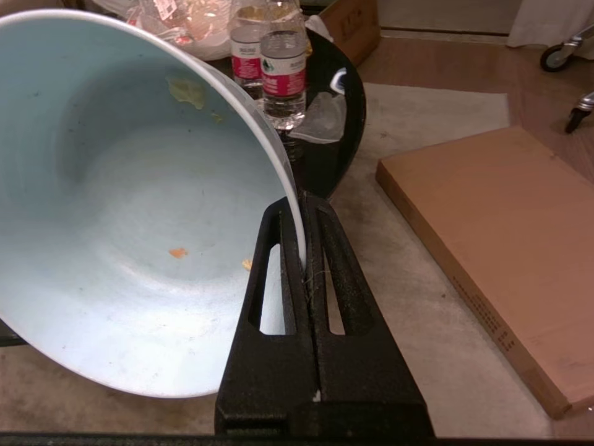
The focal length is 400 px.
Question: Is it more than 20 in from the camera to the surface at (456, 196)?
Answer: Yep

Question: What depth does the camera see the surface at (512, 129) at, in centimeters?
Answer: 121 cm

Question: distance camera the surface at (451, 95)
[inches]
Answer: 59 in

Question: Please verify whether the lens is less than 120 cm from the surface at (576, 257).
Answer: Yep

